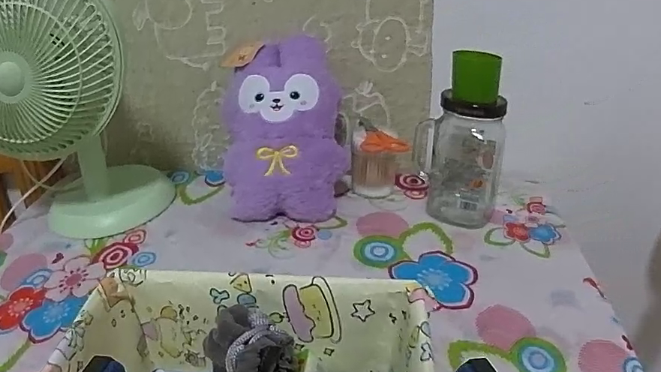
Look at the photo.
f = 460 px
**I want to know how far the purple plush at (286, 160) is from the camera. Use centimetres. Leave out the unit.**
48.7

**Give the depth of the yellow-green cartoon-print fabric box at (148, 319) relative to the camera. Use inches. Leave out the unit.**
11.5

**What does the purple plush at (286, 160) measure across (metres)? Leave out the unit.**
0.121

